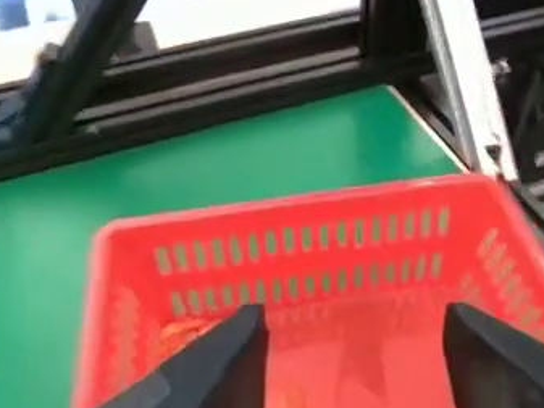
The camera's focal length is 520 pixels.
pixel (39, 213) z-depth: 10.3 in.
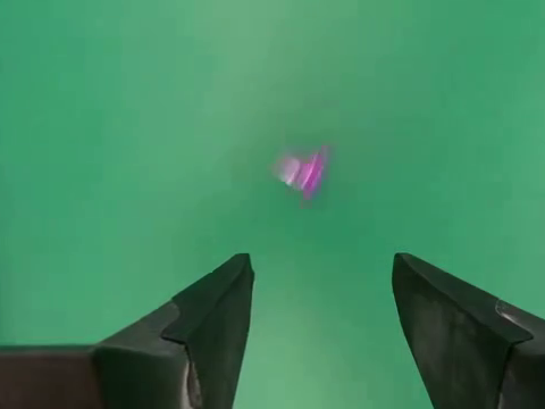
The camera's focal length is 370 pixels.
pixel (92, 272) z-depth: 6.2 in.
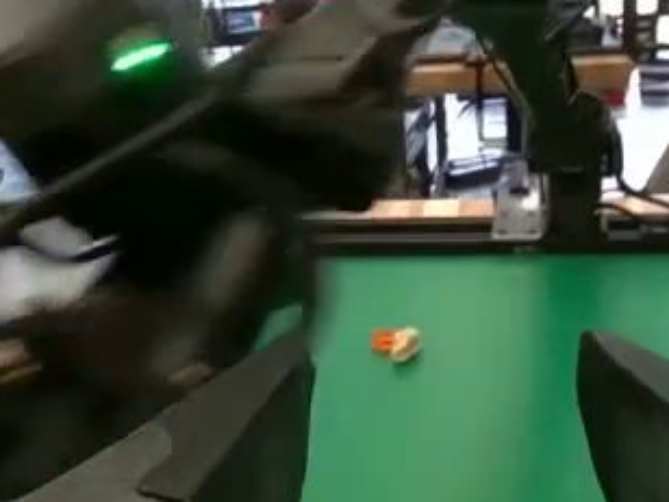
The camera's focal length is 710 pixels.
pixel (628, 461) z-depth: 3.4 in.
